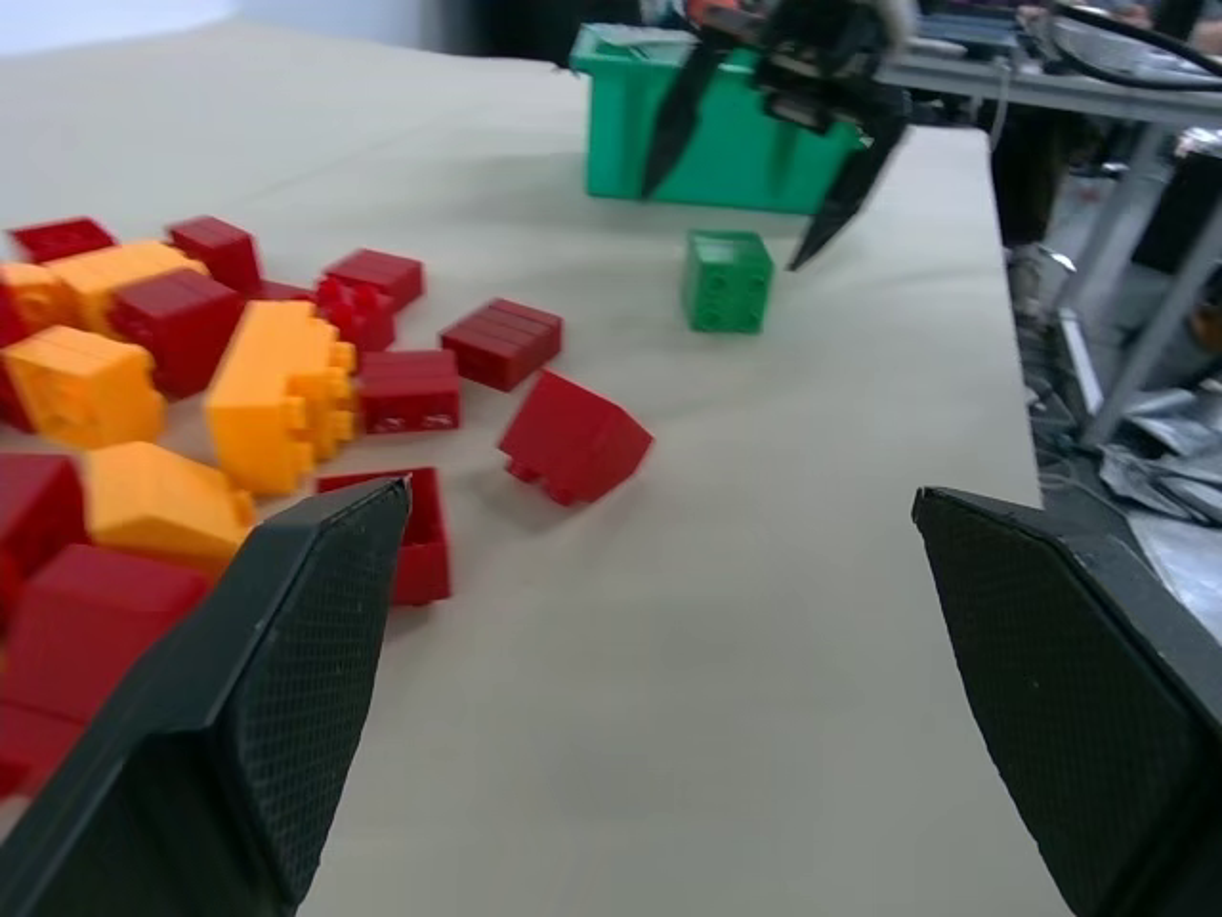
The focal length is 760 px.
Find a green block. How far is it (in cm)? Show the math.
Pixel: (728, 277)
Endpoints: (725, 332), (729, 233)
Span in the image = sqrt((729 - 725)**2 + (332 - 233)**2) = 99 px
Real span ~ 4.2 cm
Distance = focal length * real span / span in the image = 760 * 4.2 / 99 = 32.2 cm
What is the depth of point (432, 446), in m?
0.24
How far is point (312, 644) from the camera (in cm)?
6.9
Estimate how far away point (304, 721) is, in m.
0.07
